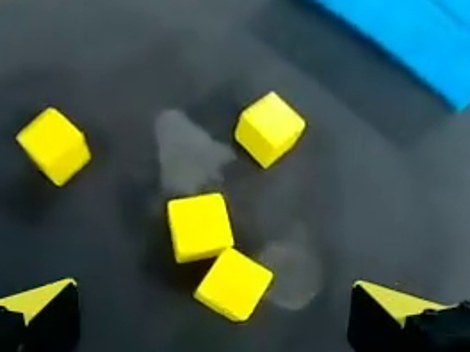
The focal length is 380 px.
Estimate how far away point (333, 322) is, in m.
0.209
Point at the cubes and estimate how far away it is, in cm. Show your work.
Pixel: (200, 226)
Edges: (193, 195), (206, 258)
Size in the image = √((206 - 193)² + (258 - 195)²) = 64 px
Real size ≈ 3.5 cm
Distance from the camera = focal length × real size / size in the image = 380 × 3.5 / 64 = 20.8 cm
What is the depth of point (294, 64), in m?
0.298
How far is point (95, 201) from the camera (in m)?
0.228
